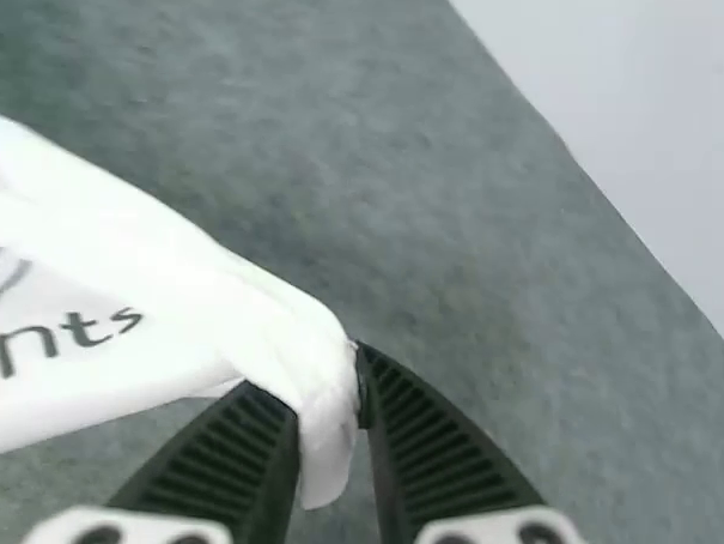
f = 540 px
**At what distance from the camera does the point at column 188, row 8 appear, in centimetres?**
About 32.0 cm

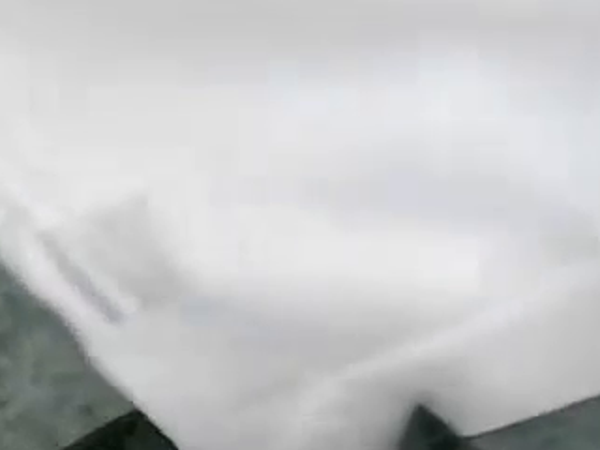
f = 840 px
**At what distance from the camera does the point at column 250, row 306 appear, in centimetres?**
About 11.1 cm

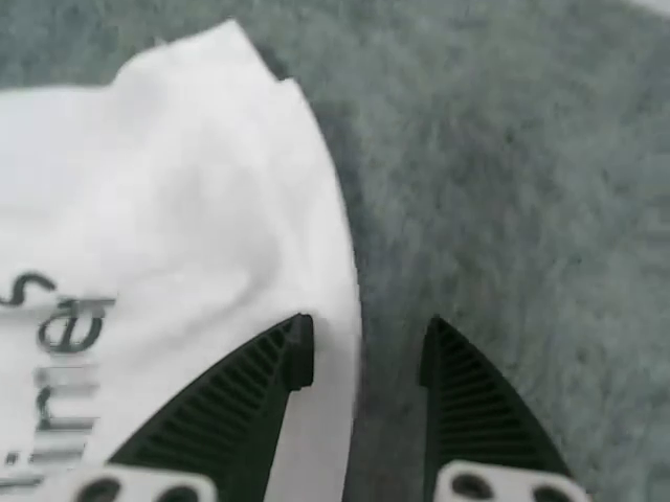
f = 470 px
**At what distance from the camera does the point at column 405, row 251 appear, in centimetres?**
About 13.8 cm

